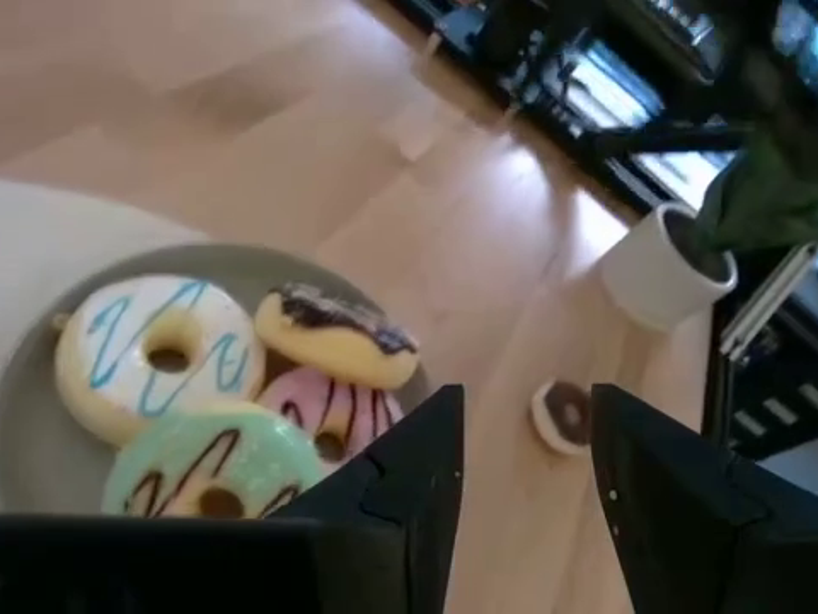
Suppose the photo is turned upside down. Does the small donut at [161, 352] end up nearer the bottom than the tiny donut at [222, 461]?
Yes

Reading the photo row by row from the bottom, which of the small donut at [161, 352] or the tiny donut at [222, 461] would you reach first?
The tiny donut

